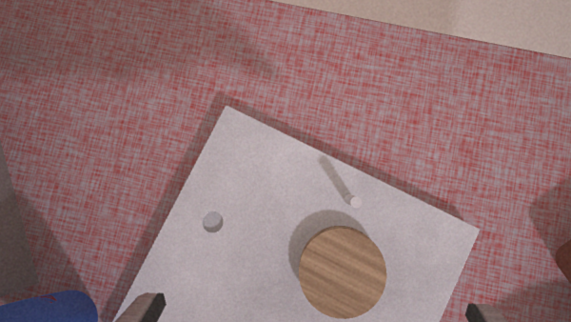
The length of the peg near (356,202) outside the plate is 2.7 cm.
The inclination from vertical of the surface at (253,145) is 90°.
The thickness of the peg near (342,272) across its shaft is 5.0 cm.
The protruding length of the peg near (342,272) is 1.1 cm.
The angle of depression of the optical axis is 84°.
